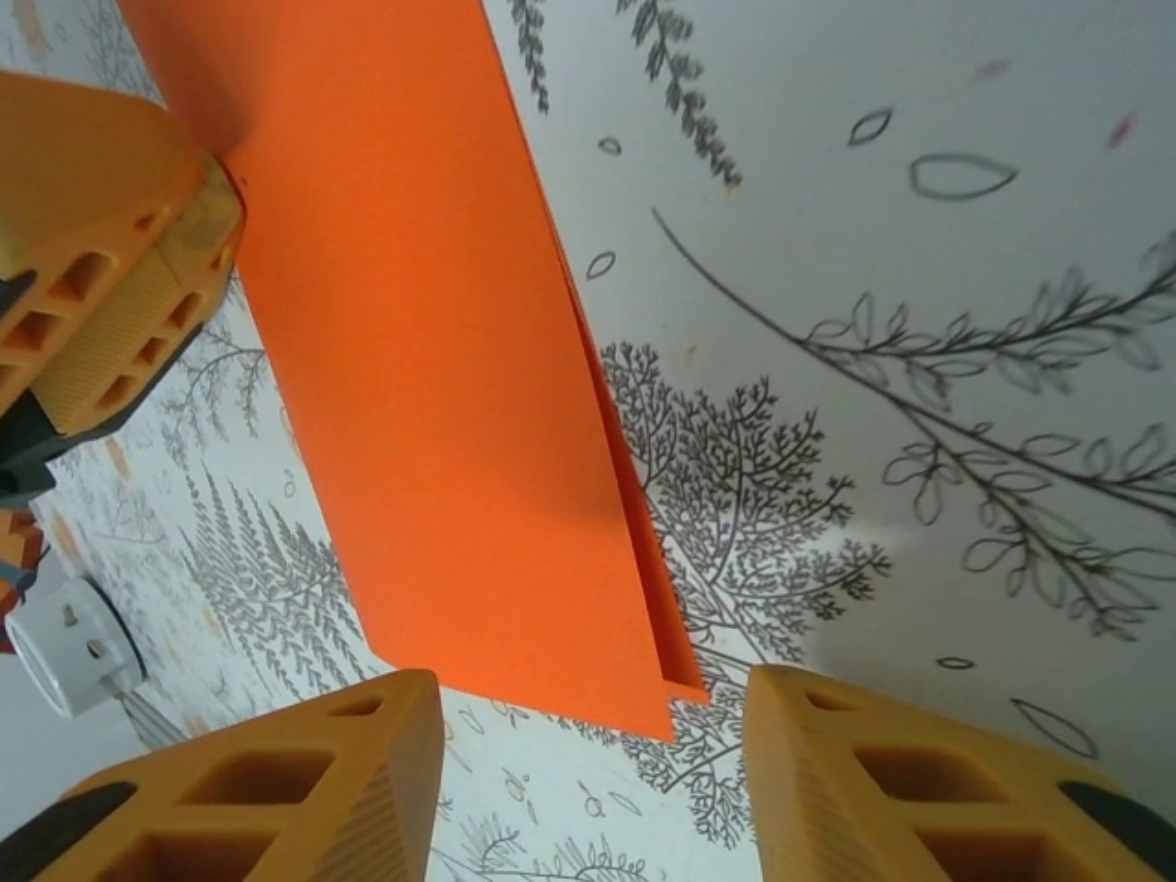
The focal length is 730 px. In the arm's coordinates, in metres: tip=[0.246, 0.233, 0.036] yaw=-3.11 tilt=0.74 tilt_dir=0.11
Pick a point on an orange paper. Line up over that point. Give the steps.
Orange paper: pixel (401, 261)
Going straight down, the gripper lands at: (696, 612)
Gap right in the picture ~ -0.061 m
Gap up in the picture ~ 0.042 m
Picture right, in the arm's axes = (cos(yaw), sin(yaw)) = (cos(-3.11), sin(-3.11)) = (-1.000, -0.032)
Picture up, in the arm's axes = (-sin(yaw), cos(yaw)) = (0.032, -1.000)
Move = gap right * picture right + gap up * picture up = -0.061 * (-1.000, -0.032) + 0.042 * (0.032, -1.000) = (0.062, -0.040) m
New position = tip + move = (0.246, 0.233) + (0.062, -0.040) = (0.308, 0.193) m
Distance to move = sqrt(0.062**2 + (-0.040)**2) = 0.074 m
Lined up before moving (within 0.02 m)? 0.074 >= 0.02, so no
